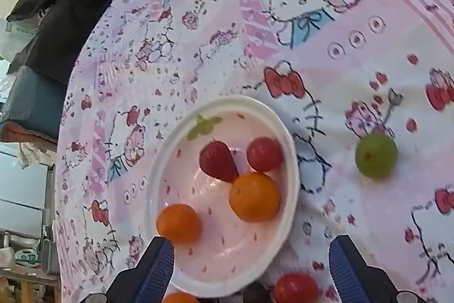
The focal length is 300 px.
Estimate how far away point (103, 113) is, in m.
0.483
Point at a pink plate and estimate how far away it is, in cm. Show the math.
Position in the image: (232, 254)
Opposite edges: (201, 296), (241, 96)
Size in pixels = √((241 − 201)² + (296 − 96)²) = 204 px
Actual size ≈ 19.5 cm
Distance = focal length × actual size ÷ size in pixels = 300 × 19.5 ÷ 204 = 28.7 cm
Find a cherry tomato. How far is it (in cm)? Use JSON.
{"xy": [296, 290], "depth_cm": 19.9}
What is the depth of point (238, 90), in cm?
30.8
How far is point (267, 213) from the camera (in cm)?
24.3
